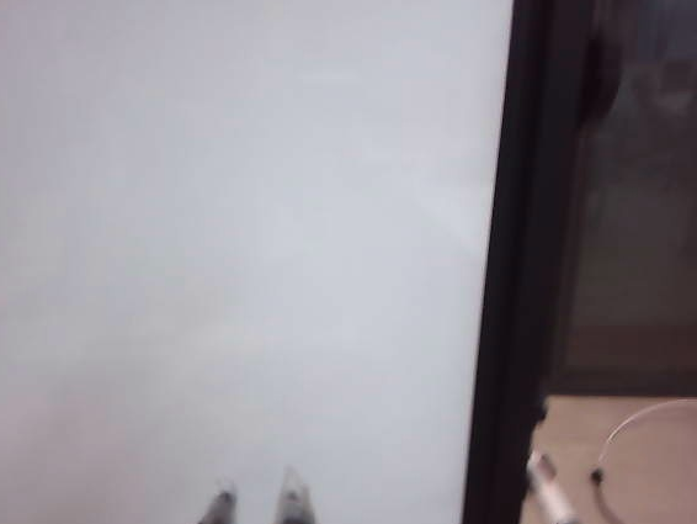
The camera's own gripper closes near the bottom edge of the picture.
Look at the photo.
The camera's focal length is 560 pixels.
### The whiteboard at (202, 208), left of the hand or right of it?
Going by the photo, left.

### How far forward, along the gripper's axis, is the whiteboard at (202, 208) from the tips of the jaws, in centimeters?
24.9 centimeters.

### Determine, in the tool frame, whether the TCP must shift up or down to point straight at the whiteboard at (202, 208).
You'd move down.

